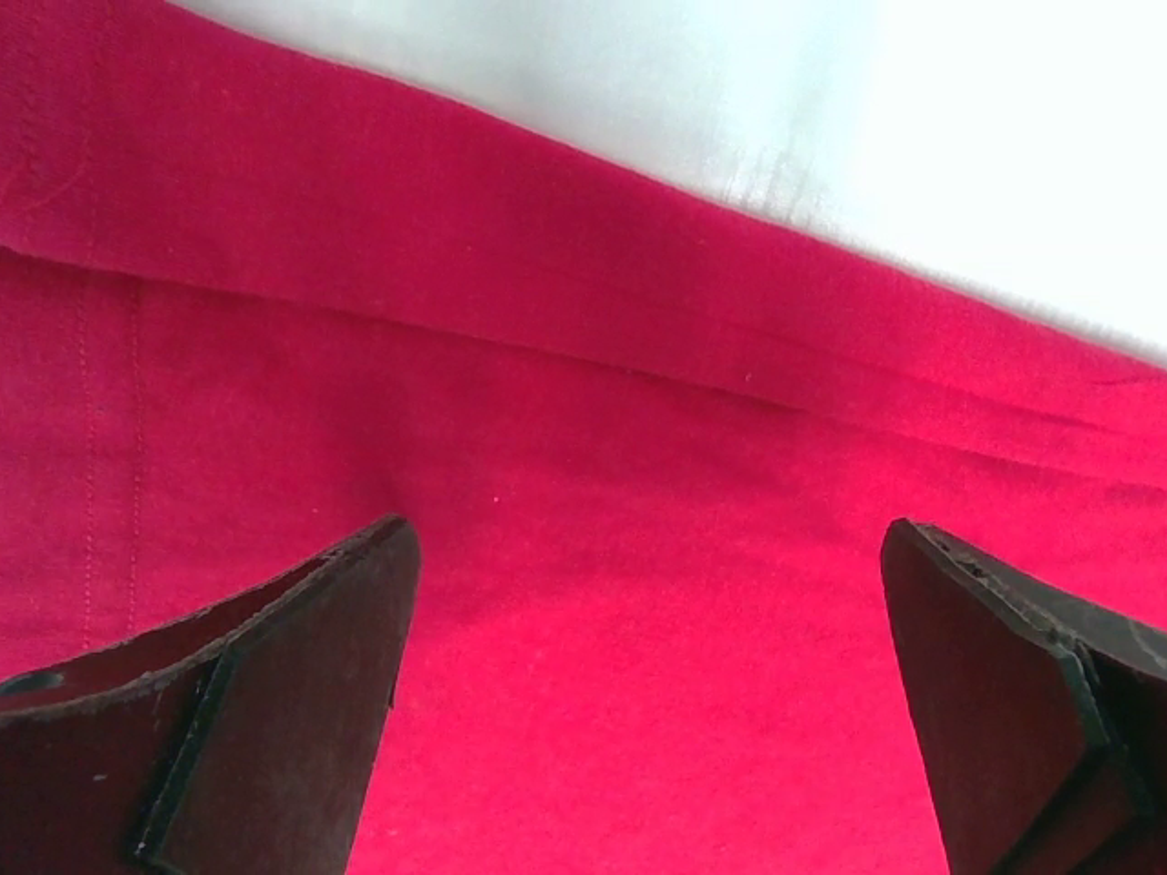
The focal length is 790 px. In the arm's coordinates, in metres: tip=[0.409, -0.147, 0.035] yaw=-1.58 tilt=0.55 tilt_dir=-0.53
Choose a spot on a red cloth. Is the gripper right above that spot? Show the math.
Red cloth: at (633, 420)
Going straight down, the gripper lands at: (631, 487)
Gap right in the image: about 0.001 m
Gap up in the image: about 0.016 m
Image right, in the arm's axes = (cos(yaw), sin(yaw)) = (cos(-1.58), sin(-1.58)) = (-0.009, -1.000)
Image up, in the arm's axes = (-sin(yaw), cos(yaw)) = (1.000, -0.009)
Move = gap right * image right + gap up * image up = 0.001 * (-0.009, -1.000) + 0.016 * (1.000, -0.009) = (0.016, -0.001) m
Goal = tip + move = (0.409, -0.147) + (0.016, -0.001) = (0.425, -0.148) m
Distance to move = sqrt(0.016^2 + (-0.001)^2) = 0.016 m
Lined up (within 0.02 m)? 0.016 < 0.02, so yes
